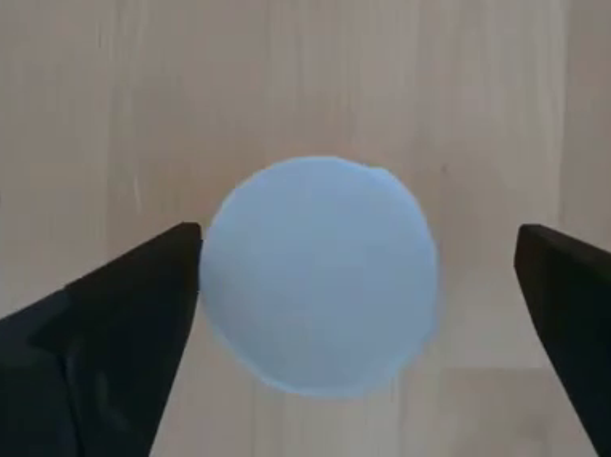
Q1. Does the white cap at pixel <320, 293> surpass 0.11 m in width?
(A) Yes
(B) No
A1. B

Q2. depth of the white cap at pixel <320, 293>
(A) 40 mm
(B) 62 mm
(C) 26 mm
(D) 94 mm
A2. D

